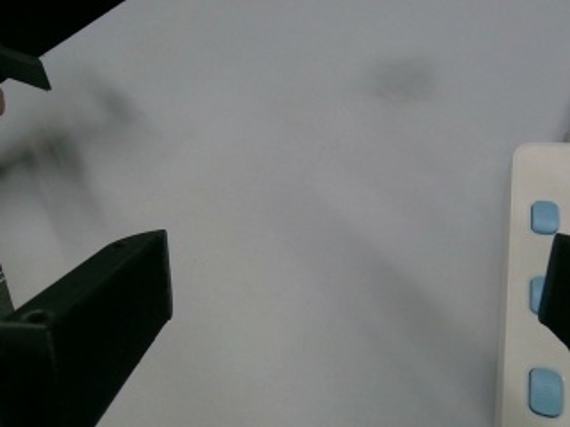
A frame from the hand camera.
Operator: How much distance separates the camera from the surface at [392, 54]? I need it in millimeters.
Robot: 319mm
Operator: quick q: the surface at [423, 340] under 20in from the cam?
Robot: yes
